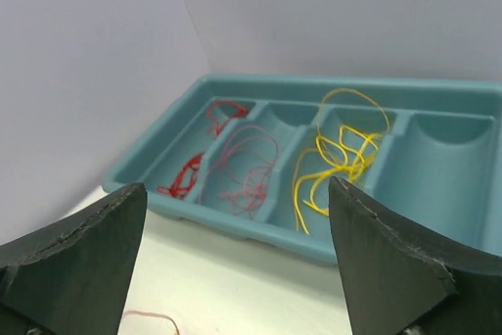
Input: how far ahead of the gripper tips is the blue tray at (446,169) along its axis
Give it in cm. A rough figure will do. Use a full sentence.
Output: The gripper's remaining advance to be level with the blue tray at (446,169) is 21 cm.
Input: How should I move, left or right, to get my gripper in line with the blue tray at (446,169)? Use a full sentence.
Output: With respect to the fingers, the blue tray at (446,169) is located on the right.
